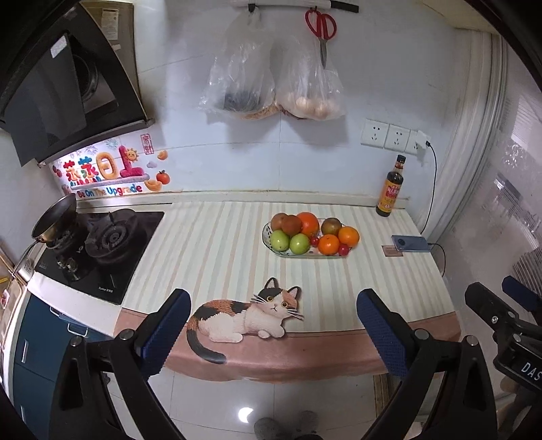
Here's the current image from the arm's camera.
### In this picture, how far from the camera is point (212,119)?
roughly 549 millimetres

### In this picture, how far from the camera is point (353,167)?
roughly 655 millimetres

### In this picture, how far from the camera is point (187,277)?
roughly 526 millimetres

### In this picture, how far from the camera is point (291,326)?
roughly 434 millimetres

